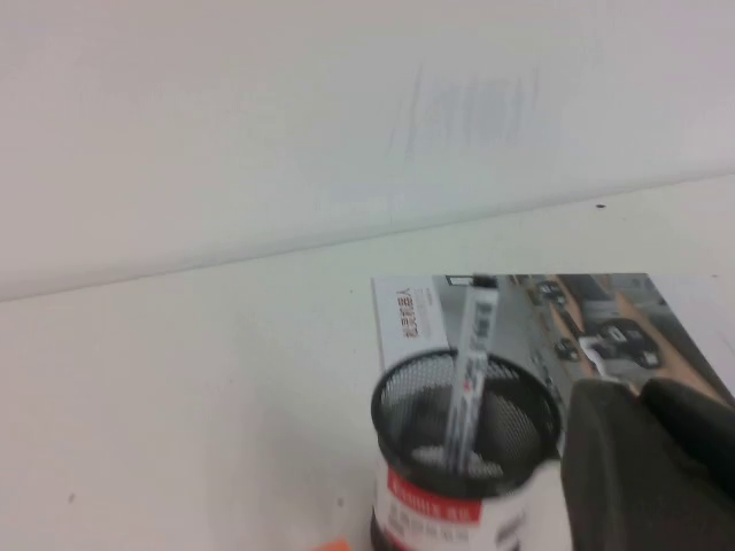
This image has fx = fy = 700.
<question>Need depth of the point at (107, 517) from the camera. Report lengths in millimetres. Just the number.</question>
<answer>437</answer>
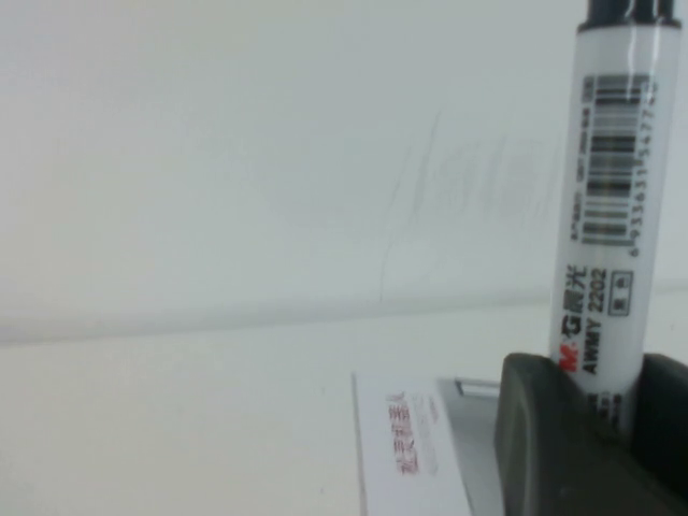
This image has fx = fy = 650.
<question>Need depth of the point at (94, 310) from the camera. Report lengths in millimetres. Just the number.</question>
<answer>490</answer>
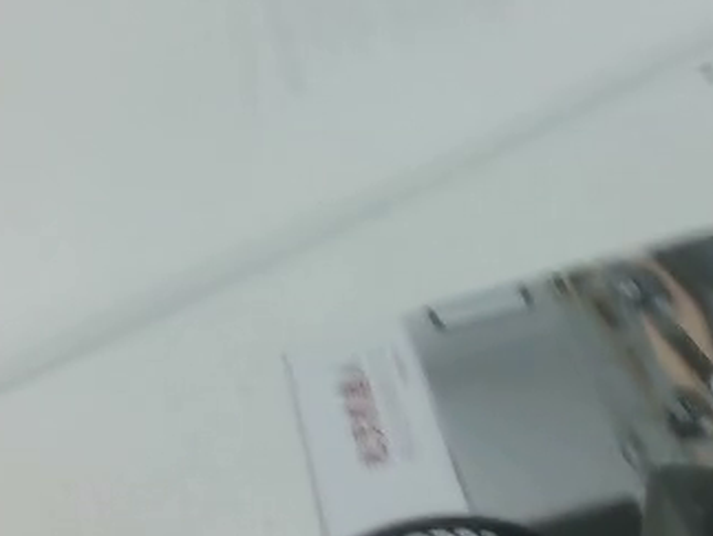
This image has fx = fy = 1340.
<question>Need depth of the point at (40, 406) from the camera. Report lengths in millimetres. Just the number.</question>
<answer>680</answer>
